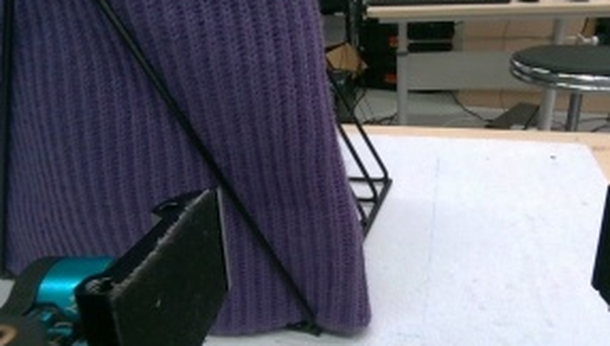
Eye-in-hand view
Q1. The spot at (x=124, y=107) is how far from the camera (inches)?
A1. 7.9 in

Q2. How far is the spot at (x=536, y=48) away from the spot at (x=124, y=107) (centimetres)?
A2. 112.8 cm

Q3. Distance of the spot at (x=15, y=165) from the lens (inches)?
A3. 9.4 in

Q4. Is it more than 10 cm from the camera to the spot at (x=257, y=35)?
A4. yes

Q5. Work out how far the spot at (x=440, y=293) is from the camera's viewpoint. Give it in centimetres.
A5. 22.8 cm

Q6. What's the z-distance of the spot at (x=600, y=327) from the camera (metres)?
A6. 0.192 m

